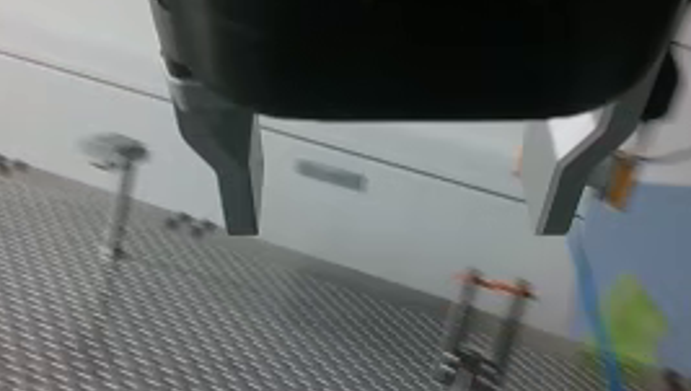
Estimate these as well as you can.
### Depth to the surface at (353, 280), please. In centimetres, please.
81.3 cm from the camera.

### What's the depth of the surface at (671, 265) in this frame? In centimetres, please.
Maybe 106.7 cm.

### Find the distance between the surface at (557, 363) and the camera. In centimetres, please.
The camera is 73.1 cm from the surface at (557, 363).

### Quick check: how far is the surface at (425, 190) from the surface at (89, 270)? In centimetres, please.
68.0 cm

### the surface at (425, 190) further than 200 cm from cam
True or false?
false

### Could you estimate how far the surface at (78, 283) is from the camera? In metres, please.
0.657 m from the camera.

